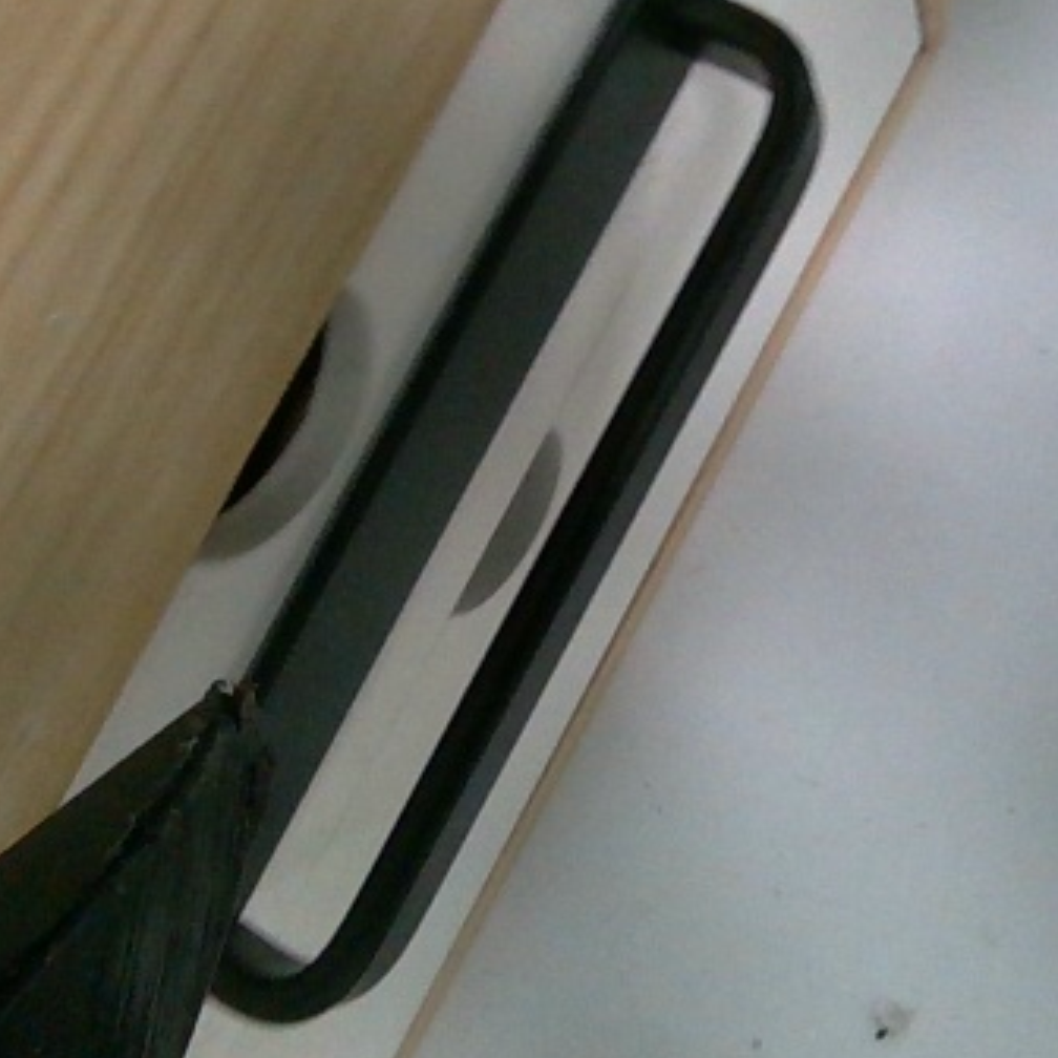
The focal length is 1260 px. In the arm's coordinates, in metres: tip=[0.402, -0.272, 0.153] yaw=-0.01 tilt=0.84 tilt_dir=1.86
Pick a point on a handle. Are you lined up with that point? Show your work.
Handle: at (656, 404)
Where the gripper would land if it went straight down: (940, 762)
Offset right in the picture ≈ -0.025 m
Offset up in the picture ≈ 0.045 m
Picture right, in the arm's axes = (cos(yaw), sin(yaw)) = (cos(-0.01), sin(-0.01)) = (1.000, -0.010)
Picture up, in the arm's axes = (-sin(yaw), cos(yaw)) = (0.010, 1.000)
Move = offset right × picture right + offset up × picture up = -0.025 × (1.000, -0.010) + 0.045 × (0.010, 1.000) = (-0.025, 0.045) m
New position = tip + move = (0.402, -0.272) + (-0.025, 0.045) = (0.377, -0.227) m
Length of the move = √((-0.025)² + 0.045²) = 0.051 m
Lined up (within 0.02 m)? 0.051 ≥ 0.02, so no
